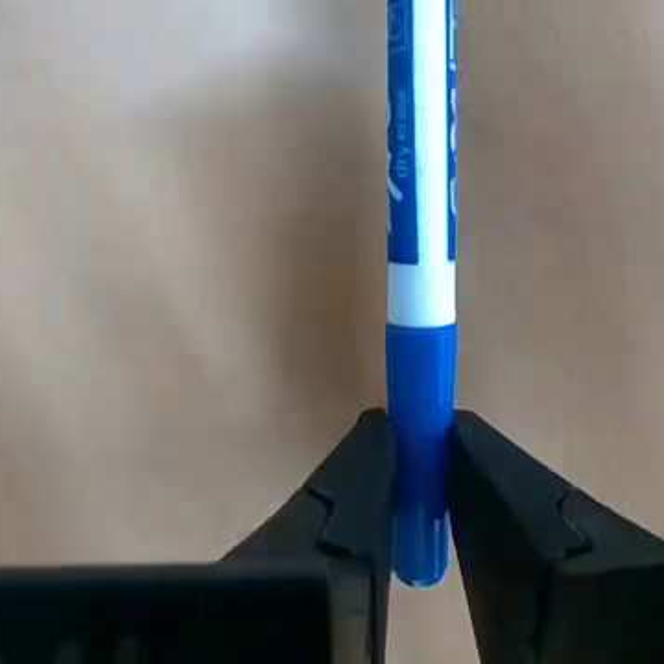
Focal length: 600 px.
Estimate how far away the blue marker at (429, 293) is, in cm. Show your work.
Real size: about 1.0 cm
Opposite edges: (388, 293), (454, 293)
Size in the image = 454 - 388 = 66 px
Depth = focal length * real size / size in the image = 600 * 1.0 / 66 = 9.1 cm
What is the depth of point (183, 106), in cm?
10.6
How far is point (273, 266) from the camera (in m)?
0.11
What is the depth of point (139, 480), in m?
0.12
